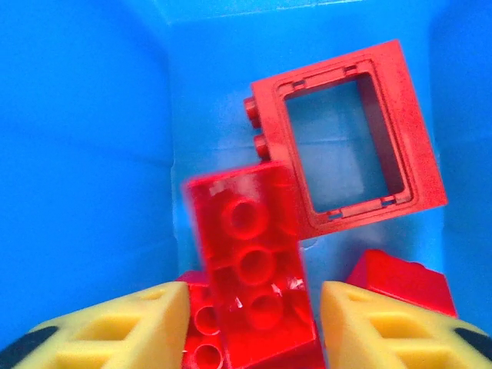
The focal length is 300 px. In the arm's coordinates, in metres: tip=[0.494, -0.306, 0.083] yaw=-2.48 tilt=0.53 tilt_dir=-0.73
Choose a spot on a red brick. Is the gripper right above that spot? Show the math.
Red brick: at (249, 262)
Where the gripper would land: (254, 295)
Error right in the picture ≈ -0.001 m
Error up in the picture ≈ 0.011 m
Picture right, in the arm's axes = (cos(yaw), sin(yaw)) = (cos(-2.48), sin(-2.48)) = (-0.789, -0.614)
Picture up, in the arm's axes = (-sin(yaw), cos(yaw)) = (0.614, -0.789)
Move = error right × picture right + error up × picture up = -0.001 × (-0.789, -0.614) + 0.011 × (0.614, -0.789) = (0.008, -0.008) m
Goal = tip + move = (0.494, -0.306) + (0.008, -0.008) = (0.502, -0.314) m
Length of the move = √(0.008² + (-0.008)²) = 0.011 m
Lined up (within 0.02 m)? 0.011 < 0.02, so yes
